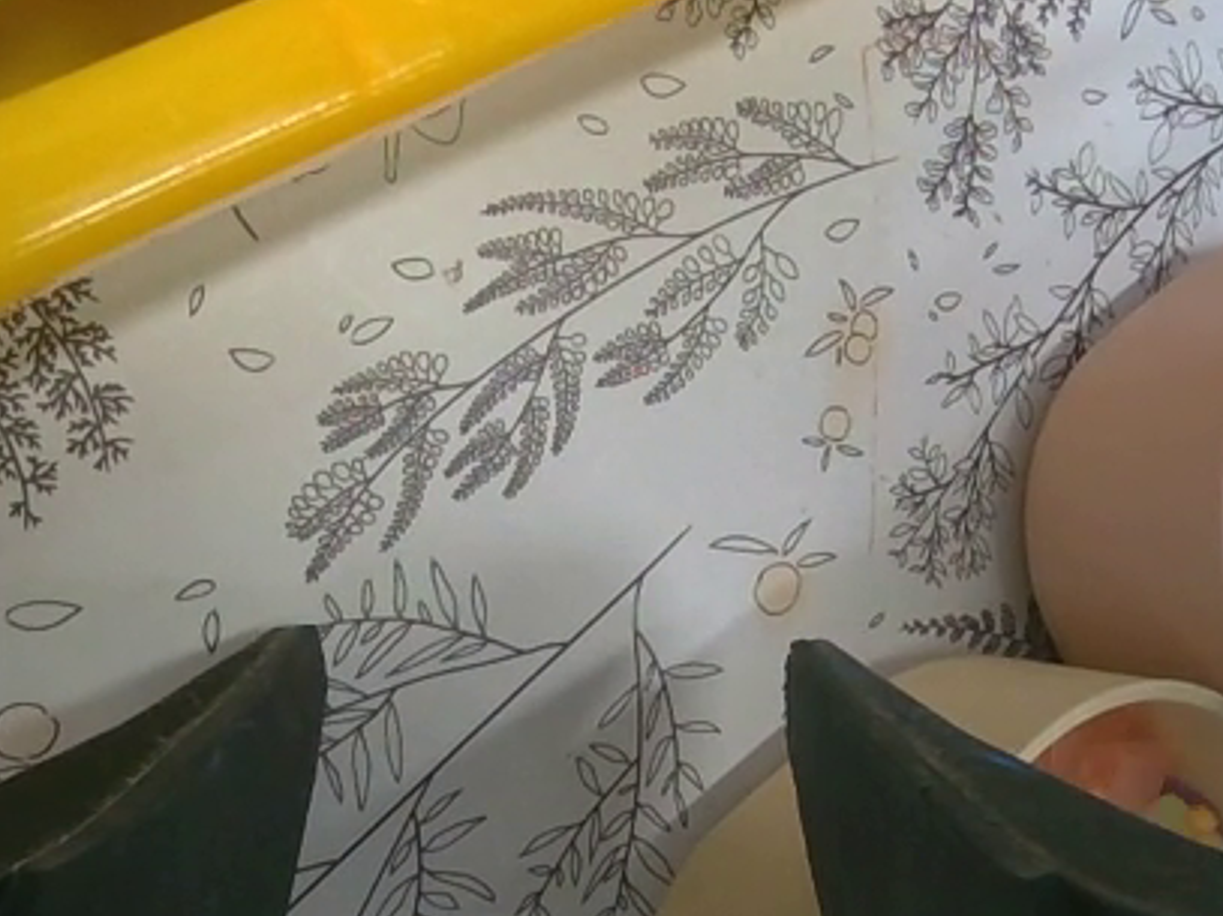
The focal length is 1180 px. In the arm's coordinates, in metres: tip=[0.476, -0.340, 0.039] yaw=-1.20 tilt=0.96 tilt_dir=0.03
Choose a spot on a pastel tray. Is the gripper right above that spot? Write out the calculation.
Pastel tray: at (1128, 512)
Spot straight below the gripper: (500, 651)
Error right in the image ≈ 0.093 m
Error up in the image ≈ 0.021 m
Image right, in the arm's axes = (cos(yaw), sin(yaw)) = (cos(-1.20), sin(-1.20)) = (0.362, -0.932)
Image up, in the arm's axes = (-sin(yaw), cos(yaw)) = (0.932, 0.362)
Move = error right · image right + error up · image up = 0.093 · (0.362, -0.932) + 0.021 · (0.932, 0.362) = (0.053, -0.079) m
New position = tip + move = (0.476, -0.340) + (0.053, -0.079) = (0.529, -0.419) m
Distance to move = √(0.053² + (-0.079)²) = 0.095 m
Lined up (within 0.02 m)? 0.095 ≥ 0.02, so no
